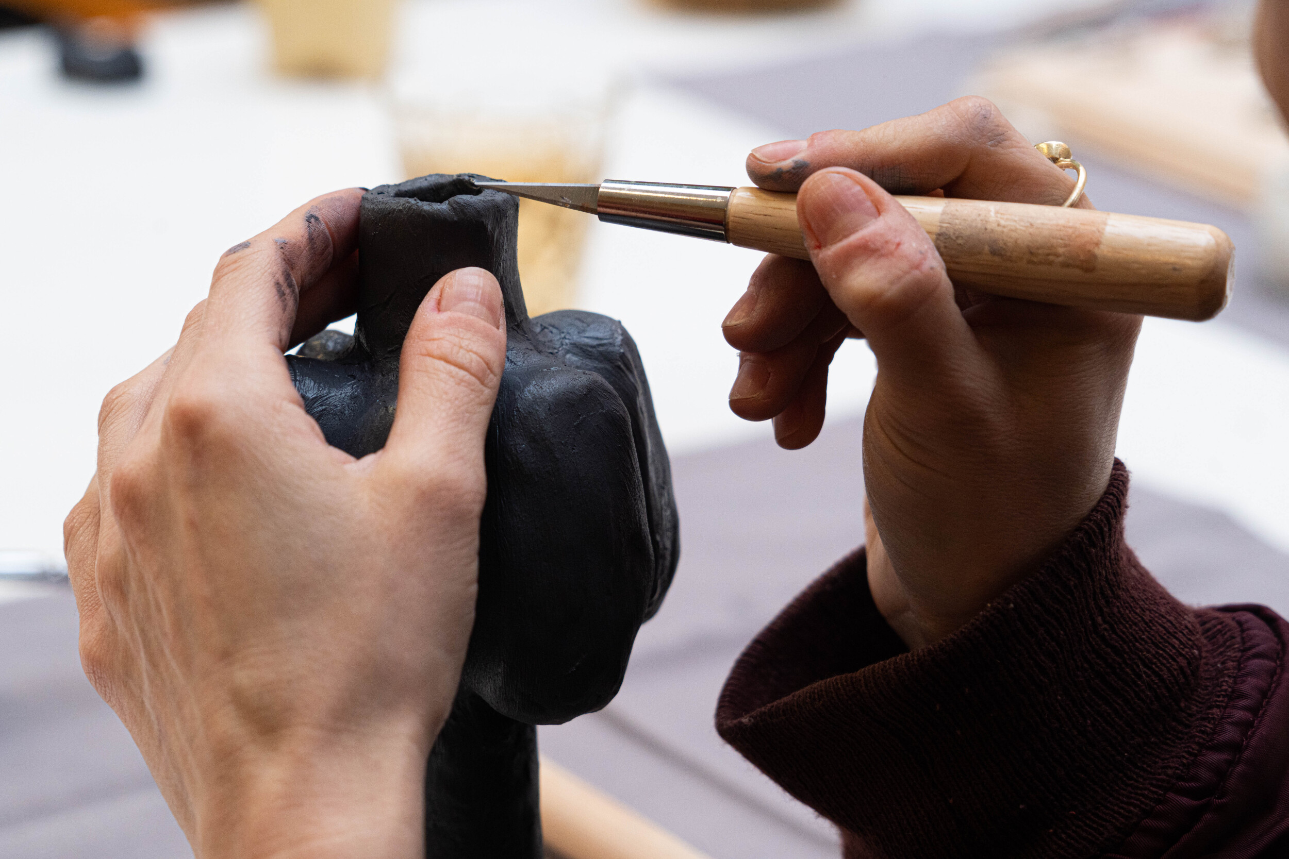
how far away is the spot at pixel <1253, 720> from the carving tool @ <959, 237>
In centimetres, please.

10.2

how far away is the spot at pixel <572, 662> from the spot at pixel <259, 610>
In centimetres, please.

5.8

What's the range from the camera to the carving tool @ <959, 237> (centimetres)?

29.8

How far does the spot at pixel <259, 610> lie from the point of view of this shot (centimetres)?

27.0

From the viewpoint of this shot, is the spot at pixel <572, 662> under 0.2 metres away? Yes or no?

No.

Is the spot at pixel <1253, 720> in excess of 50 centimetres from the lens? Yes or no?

No.

